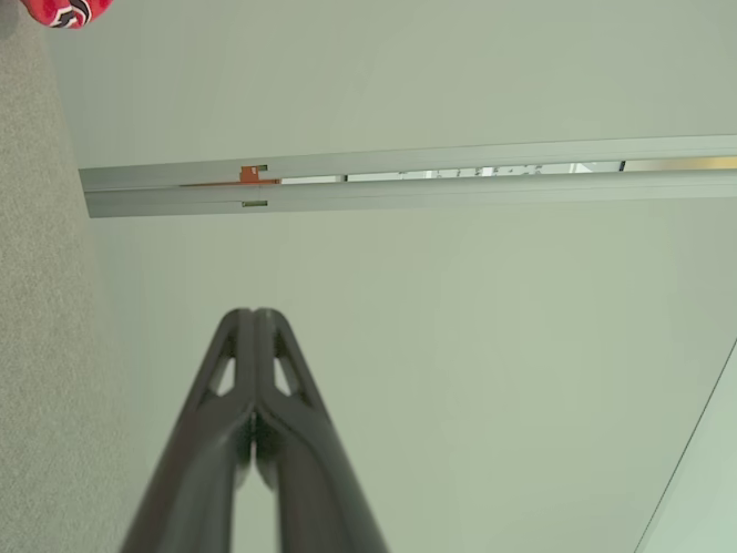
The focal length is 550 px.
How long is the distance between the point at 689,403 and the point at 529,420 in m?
0.252

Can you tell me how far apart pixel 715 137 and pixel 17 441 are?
33.43 inches

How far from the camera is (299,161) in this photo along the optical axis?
71.0 cm

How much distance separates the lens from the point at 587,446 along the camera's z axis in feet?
3.311

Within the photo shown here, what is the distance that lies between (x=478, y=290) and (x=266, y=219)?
325 millimetres

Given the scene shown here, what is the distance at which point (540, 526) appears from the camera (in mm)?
1095

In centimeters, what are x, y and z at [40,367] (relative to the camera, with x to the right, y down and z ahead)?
(-18.6, 5.2, 27.4)

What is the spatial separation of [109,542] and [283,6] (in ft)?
1.922

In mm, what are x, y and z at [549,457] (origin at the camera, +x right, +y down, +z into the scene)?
(304, 313, 1012)

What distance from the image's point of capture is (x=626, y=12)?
69.3 cm

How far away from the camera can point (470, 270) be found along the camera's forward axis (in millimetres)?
823

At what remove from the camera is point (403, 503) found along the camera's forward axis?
1025 millimetres

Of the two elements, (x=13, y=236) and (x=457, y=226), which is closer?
(x=13, y=236)

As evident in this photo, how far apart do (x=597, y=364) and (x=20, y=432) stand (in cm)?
86.4

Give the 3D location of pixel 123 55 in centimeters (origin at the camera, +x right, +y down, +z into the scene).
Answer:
(-29.3, -27.2, 61.3)

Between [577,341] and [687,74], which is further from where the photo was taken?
[577,341]

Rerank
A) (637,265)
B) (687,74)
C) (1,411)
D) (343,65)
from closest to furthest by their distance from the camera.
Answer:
(1,411) → (343,65) → (687,74) → (637,265)

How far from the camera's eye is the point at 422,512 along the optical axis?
1041 mm

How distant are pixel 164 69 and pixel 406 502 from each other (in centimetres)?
84.2

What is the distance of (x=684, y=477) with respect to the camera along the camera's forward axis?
3.506ft

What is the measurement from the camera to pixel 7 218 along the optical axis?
0.799 ft

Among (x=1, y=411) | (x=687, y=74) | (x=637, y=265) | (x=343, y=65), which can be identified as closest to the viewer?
(x=1, y=411)

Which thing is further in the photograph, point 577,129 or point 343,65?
point 577,129
